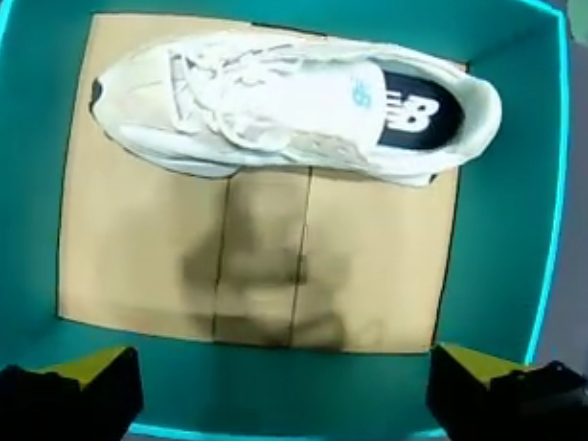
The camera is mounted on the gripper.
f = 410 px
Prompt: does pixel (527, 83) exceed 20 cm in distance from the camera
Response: yes

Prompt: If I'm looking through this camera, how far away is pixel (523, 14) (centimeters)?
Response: 23.0

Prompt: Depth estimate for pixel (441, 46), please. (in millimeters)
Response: 318

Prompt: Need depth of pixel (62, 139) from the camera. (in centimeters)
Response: 28.9

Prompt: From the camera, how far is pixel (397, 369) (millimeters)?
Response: 330

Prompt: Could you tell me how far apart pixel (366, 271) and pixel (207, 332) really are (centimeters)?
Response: 14.8

